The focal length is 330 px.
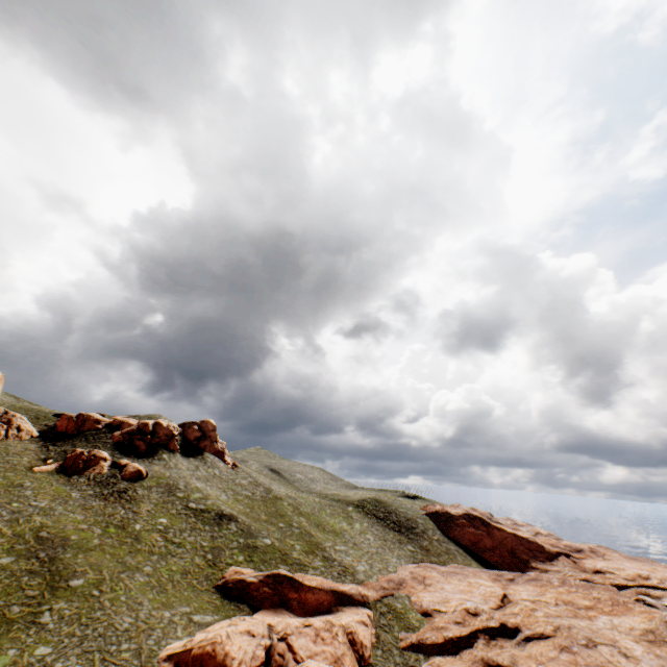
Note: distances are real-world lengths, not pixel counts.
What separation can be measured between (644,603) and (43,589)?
7104cm

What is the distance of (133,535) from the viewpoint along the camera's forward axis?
133 feet

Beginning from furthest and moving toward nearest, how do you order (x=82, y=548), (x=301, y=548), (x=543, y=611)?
(x=301, y=548) → (x=543, y=611) → (x=82, y=548)

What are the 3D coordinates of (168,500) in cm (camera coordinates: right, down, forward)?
(-2469, 2500, 4984)

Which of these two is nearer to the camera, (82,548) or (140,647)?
(140,647)

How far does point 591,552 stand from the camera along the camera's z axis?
7088 cm

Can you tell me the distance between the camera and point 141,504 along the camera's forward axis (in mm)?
46875

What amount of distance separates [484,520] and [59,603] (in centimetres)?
7014

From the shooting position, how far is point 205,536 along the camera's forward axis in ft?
147

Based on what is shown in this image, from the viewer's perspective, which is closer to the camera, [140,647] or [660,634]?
[140,647]

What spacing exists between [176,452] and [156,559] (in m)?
27.0

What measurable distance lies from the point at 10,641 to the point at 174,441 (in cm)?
4040

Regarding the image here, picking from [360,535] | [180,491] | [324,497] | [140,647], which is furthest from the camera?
[324,497]

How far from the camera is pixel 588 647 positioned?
3281 cm

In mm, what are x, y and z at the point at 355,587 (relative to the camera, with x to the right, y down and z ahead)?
(2736, 30984, 40719)

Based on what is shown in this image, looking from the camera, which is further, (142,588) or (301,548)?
(301,548)

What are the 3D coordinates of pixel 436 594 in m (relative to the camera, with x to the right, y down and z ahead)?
(13.68, 34.79, 44.44)

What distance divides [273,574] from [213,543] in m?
10.8

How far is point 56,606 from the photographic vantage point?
27906 millimetres

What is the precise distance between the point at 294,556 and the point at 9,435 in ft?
161

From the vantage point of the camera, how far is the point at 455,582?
159ft

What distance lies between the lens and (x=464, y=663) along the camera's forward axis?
32500 mm

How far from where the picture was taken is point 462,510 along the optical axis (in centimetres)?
7962
